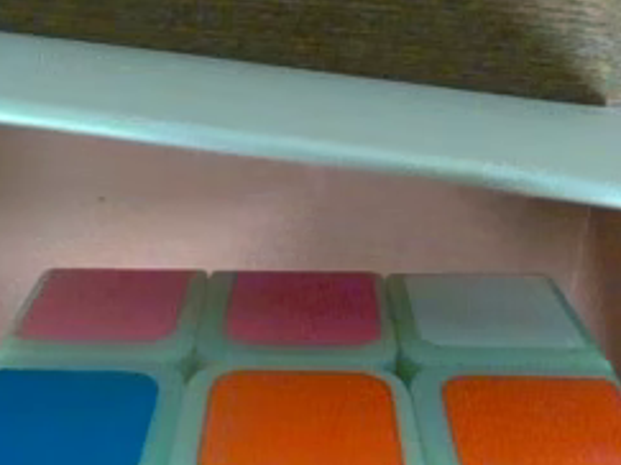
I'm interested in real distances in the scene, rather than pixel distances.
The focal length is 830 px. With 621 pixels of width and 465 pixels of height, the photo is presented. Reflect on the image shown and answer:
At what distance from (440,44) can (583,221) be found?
1.68 inches

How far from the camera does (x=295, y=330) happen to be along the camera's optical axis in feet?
0.285

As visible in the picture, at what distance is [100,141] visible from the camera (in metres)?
0.156

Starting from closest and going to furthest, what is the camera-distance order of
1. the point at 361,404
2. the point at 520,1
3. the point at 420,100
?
1. the point at 361,404
2. the point at 420,100
3. the point at 520,1

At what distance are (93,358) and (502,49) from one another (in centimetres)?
10.1

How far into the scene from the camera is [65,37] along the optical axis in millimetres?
152

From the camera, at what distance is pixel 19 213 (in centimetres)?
16.0

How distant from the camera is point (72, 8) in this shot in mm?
151

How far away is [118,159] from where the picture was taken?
6.19 inches

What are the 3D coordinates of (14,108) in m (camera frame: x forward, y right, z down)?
(0.065, -0.024, -0.010)

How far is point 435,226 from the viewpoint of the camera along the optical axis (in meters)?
0.159

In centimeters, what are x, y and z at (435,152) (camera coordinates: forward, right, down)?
(6.8, 1.0, -0.7)

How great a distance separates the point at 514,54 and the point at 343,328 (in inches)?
3.31

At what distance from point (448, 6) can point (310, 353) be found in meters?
0.090

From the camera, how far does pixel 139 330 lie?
8.6cm

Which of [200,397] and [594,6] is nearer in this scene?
[200,397]

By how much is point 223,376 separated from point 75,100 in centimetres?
2.9

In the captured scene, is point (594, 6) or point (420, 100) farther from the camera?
point (594, 6)

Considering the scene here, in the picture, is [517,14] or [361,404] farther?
[517,14]

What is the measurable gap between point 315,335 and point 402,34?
8.2cm

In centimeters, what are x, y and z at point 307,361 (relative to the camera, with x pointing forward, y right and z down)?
(8.1, 0.0, 1.2)

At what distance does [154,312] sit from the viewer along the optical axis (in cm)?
9.0

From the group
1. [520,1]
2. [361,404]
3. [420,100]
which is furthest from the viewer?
[520,1]
